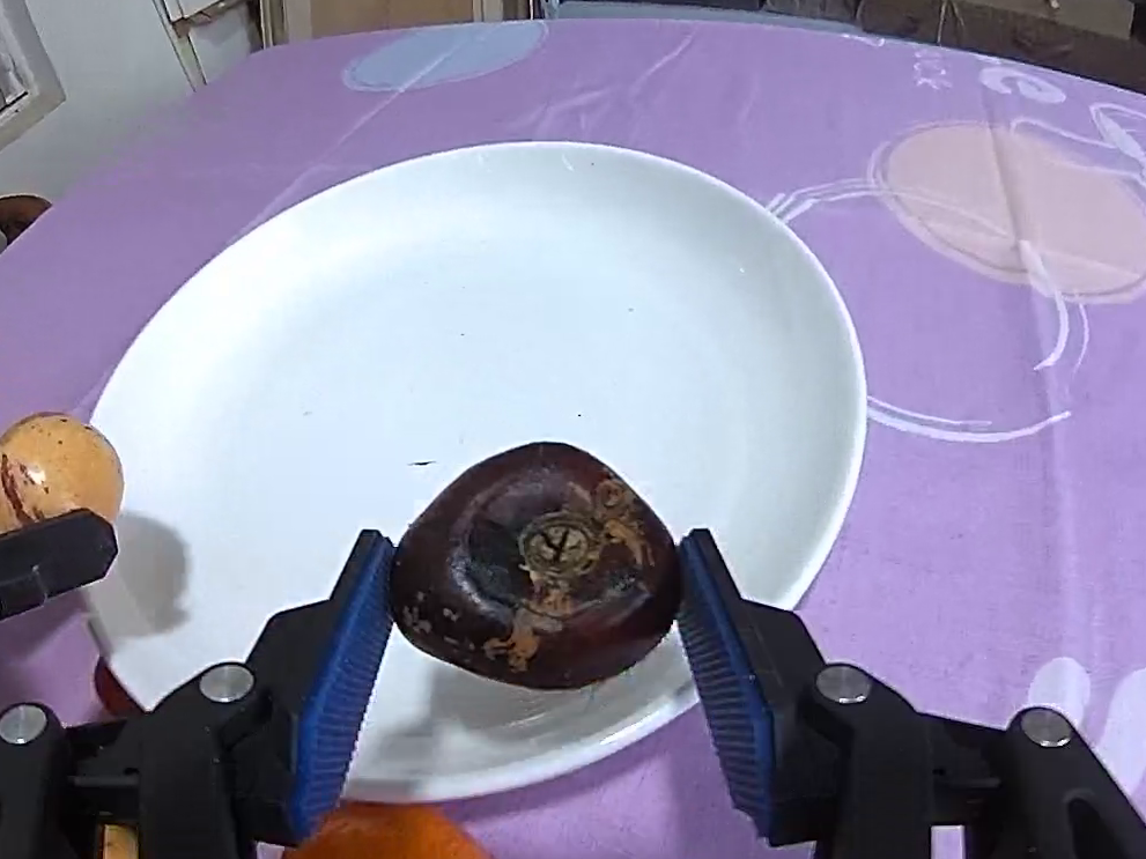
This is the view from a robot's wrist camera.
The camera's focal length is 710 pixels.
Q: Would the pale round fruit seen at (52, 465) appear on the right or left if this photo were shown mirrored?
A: right
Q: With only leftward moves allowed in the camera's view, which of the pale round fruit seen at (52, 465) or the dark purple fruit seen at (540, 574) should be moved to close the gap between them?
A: the dark purple fruit
